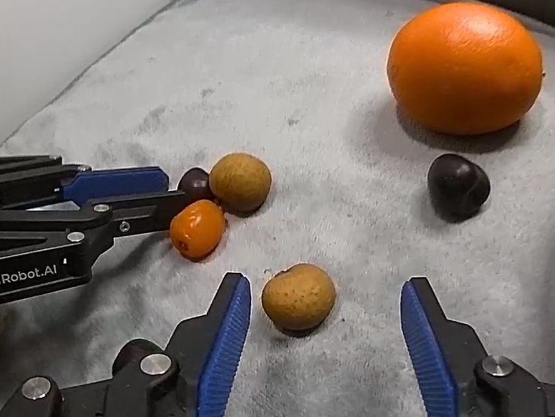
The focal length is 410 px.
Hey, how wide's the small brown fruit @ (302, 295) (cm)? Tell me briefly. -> Measured across, the small brown fruit @ (302, 295) comes to 3 centimeters.
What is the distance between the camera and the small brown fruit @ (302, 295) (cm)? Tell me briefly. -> In this image, the depth of the small brown fruit @ (302, 295) is roughly 14 centimeters.
